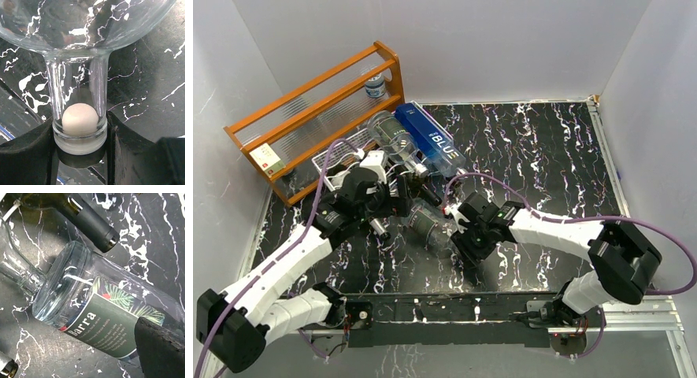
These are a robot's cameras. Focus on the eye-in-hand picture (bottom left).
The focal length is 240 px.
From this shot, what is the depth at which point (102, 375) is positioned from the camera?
1.057ft

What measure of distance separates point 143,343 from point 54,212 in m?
0.23

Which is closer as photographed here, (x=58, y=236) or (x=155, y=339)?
(x=155, y=339)

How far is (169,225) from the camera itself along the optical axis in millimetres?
375

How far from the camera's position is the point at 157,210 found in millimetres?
367

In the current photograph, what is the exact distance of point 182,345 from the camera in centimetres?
10.0

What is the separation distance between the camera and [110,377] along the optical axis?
1.072 ft

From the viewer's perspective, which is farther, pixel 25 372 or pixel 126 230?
pixel 126 230

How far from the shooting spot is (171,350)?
0.10 meters

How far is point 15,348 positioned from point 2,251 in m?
0.12

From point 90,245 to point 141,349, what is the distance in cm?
20.7

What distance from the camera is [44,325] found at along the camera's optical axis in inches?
11.62

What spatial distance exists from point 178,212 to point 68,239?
18.1 centimetres

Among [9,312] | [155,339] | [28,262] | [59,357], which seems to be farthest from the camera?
[59,357]

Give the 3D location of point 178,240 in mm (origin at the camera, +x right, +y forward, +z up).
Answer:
(127, 380, 68)

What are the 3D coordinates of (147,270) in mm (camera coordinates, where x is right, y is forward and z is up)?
(77, 356, 22)

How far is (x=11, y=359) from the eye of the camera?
0.23 m

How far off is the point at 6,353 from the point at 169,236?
0.927 feet

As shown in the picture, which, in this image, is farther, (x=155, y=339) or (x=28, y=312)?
(x=28, y=312)

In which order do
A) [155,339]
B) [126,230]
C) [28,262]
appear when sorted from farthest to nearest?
1. [126,230]
2. [28,262]
3. [155,339]

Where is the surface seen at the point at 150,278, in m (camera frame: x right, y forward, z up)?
(0.081, 0.357, 0.010)

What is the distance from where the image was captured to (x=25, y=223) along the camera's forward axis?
292 mm

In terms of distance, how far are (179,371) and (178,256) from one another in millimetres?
308
